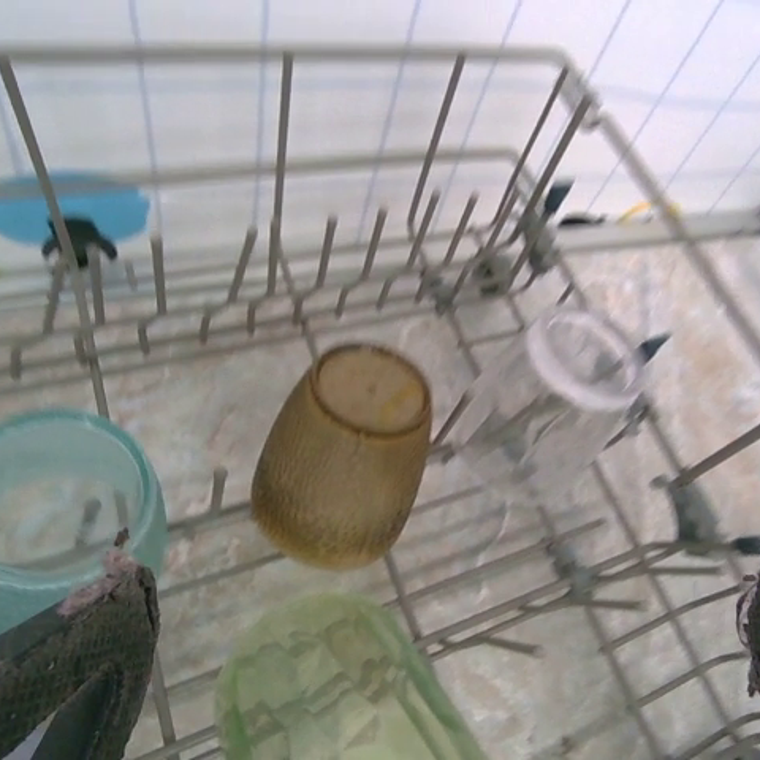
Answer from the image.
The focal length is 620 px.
What is the current distance between the fingertips and the amber tumbler?
Answer: 13.9 cm.
